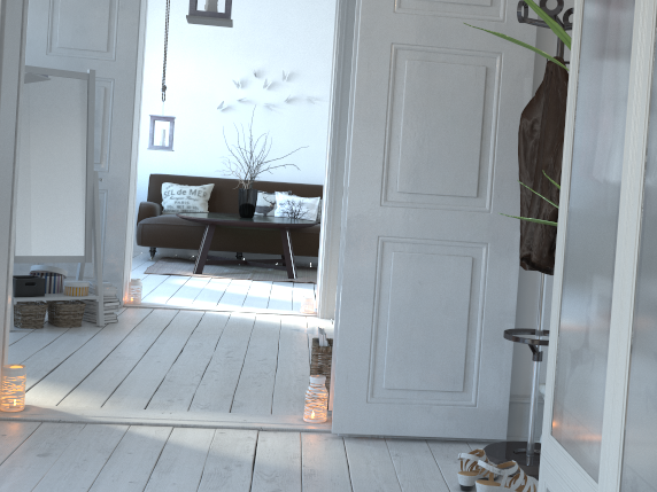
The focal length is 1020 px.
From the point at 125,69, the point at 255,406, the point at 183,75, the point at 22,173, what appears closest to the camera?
the point at 255,406

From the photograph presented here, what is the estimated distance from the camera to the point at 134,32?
668cm

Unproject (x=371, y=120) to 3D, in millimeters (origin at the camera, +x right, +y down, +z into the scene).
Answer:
(160, -463, 3757)

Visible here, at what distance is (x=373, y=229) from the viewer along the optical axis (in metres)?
3.79

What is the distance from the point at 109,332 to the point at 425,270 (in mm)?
2670

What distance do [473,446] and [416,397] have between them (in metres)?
0.28

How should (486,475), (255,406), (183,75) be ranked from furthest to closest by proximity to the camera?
(183,75) > (255,406) > (486,475)

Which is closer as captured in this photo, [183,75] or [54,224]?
[54,224]

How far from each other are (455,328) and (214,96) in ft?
24.2

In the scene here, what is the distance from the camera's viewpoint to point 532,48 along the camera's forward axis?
106 inches

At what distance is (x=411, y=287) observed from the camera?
3.81 m

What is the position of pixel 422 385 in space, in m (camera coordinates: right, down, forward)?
(0.35, 0.53, 3.84)

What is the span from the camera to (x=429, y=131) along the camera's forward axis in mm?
3766

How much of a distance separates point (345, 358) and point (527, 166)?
99 centimetres

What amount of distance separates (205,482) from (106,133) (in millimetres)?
3887

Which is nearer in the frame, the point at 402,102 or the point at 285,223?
the point at 402,102

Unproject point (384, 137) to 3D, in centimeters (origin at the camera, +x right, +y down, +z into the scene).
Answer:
(21, -40, 376)

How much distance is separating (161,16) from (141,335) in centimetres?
565

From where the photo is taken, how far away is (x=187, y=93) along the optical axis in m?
10.7

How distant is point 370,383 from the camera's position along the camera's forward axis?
3835 mm

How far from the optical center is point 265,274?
9410mm

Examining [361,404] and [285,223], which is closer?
[361,404]

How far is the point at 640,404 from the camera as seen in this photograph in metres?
3.63
